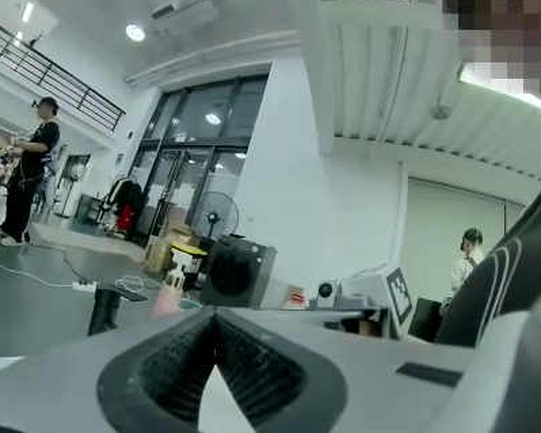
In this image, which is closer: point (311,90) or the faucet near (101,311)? the faucet near (101,311)
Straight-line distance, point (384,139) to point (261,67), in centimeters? 299.3 cm
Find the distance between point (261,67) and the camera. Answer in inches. 153.8 in
